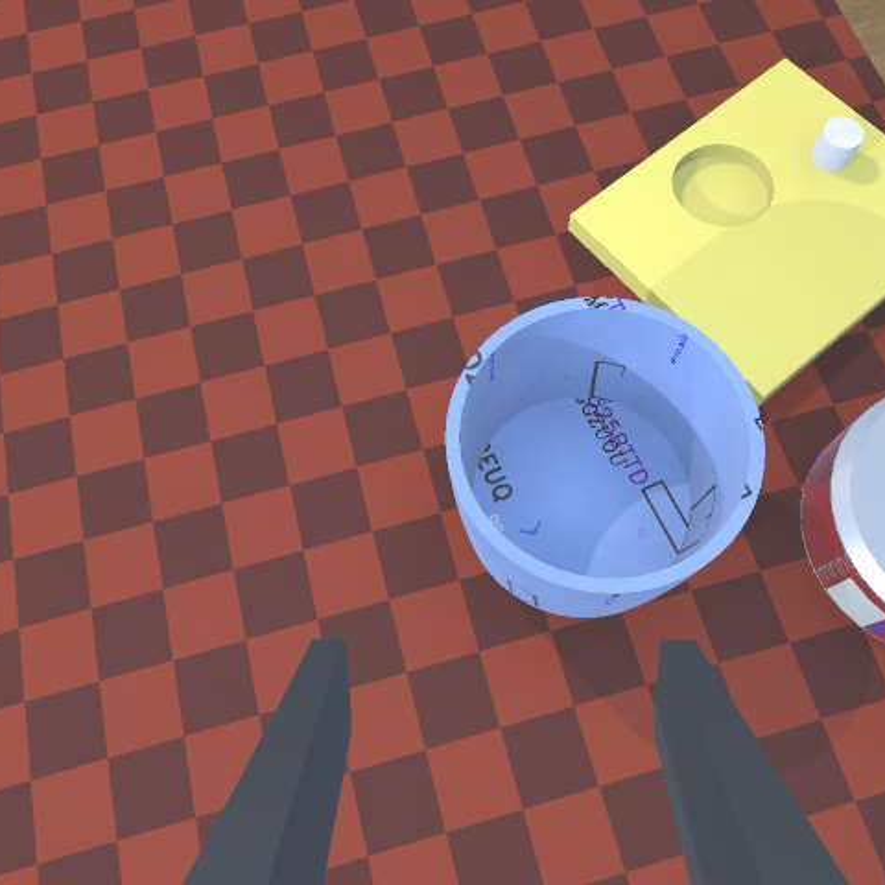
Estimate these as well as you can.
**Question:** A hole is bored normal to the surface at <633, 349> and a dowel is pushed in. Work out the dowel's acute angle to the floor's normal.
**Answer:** About 88 deg

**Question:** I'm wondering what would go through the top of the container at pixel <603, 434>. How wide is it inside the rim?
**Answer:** About 8.0 centimetres

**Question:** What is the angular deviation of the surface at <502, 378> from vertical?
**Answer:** About 2 deg

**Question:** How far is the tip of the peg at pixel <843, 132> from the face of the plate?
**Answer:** About 1.3 centimetres

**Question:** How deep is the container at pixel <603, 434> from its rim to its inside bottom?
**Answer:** About 5.8 centimetres

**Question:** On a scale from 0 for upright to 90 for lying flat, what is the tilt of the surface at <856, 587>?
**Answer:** About 0 deg

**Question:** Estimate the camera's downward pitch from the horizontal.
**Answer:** About 69 deg

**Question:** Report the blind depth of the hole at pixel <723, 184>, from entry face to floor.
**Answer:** About 0.7 centimetres

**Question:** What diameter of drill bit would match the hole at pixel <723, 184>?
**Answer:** About 4.0 centimetres

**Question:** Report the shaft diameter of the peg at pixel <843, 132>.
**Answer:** About 1.5 centimetres

